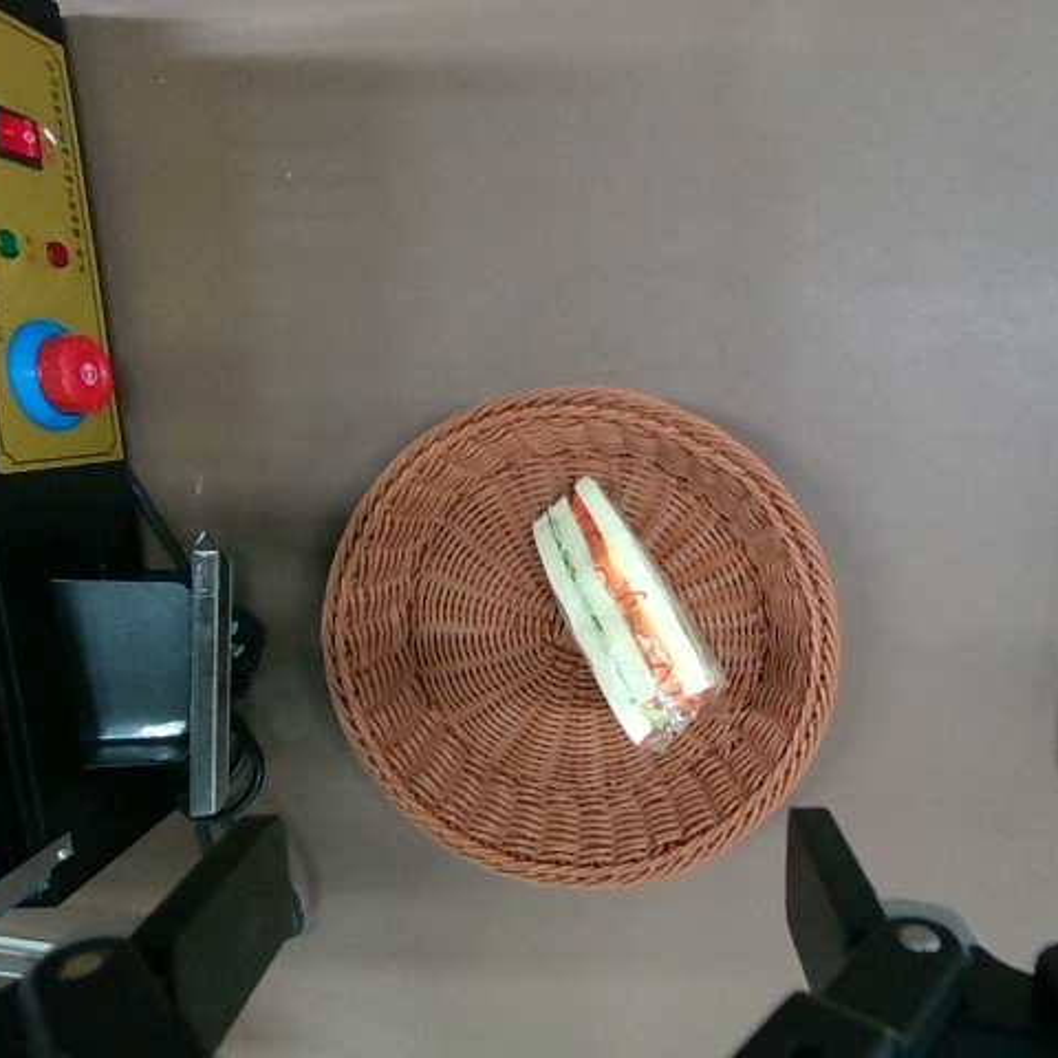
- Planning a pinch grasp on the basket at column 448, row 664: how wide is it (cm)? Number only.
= 28.8
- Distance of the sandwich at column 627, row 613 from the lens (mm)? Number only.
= 456
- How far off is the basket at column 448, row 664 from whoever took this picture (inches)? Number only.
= 20.7
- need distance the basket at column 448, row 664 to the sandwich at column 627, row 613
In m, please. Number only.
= 0.137
